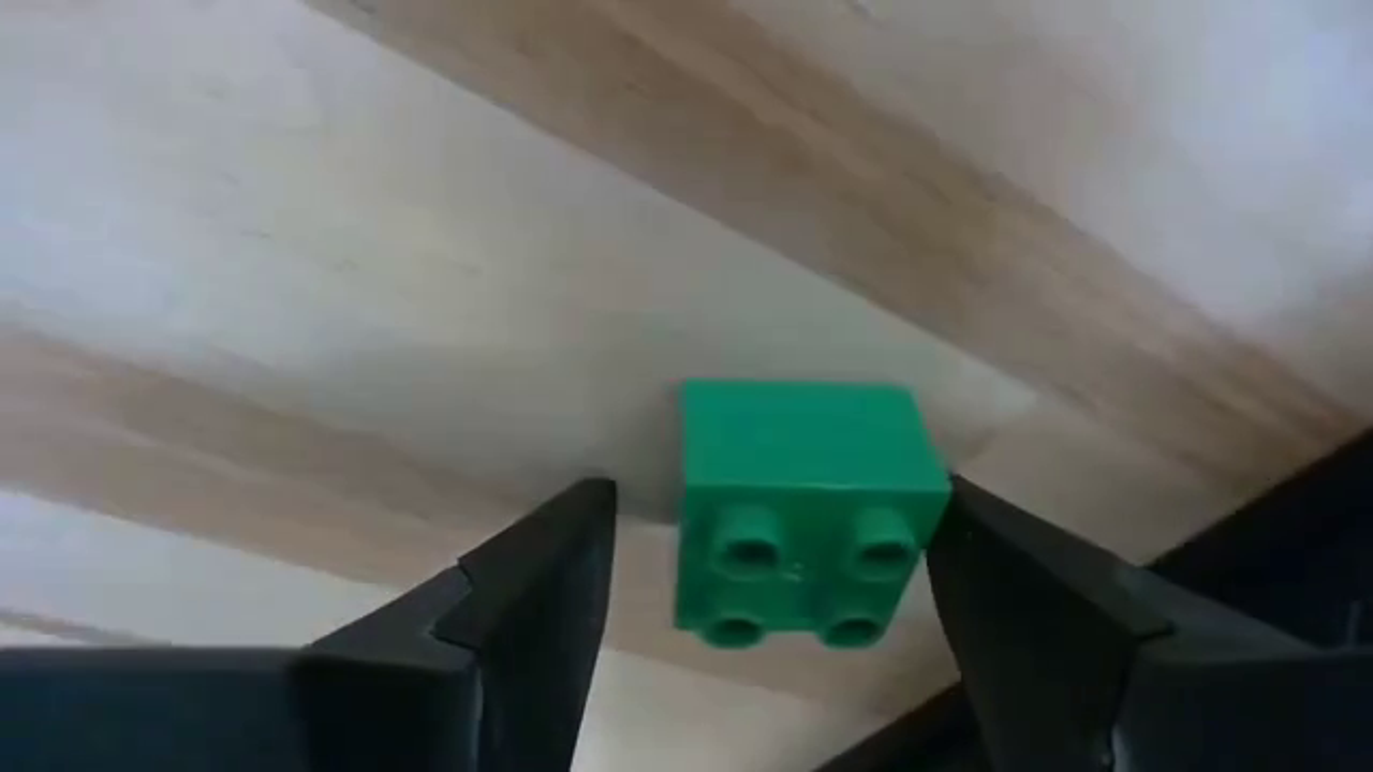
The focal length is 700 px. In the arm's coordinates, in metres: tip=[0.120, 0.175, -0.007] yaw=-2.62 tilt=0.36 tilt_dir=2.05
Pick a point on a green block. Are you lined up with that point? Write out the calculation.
Green block: at (812, 511)
Spot straight below the gripper: (762, 508)
Offset right in the image ~ 0.003 m
Offset up in the image ~ 0.020 m
Image right, in the arm's axes = (cos(yaw), sin(yaw)) = (cos(-2.62), sin(-2.62)) = (-0.867, -0.498)
Image up, in the arm's axes = (-sin(yaw), cos(yaw)) = (0.498, -0.867)
Move = offset right * image right + offset up * image up = 0.003 * (-0.867, -0.498) + 0.020 * (0.498, -0.867) = (0.007, -0.019) m
Goal = tip + move = (0.120, 0.175) + (0.007, -0.019) = (0.127, 0.156) m
Distance to move = sqrt(0.007**2 + (-0.019)**2) = 0.02025 m
Lined up (within 0.02 m)? 0.02025 >= 0.02, so no
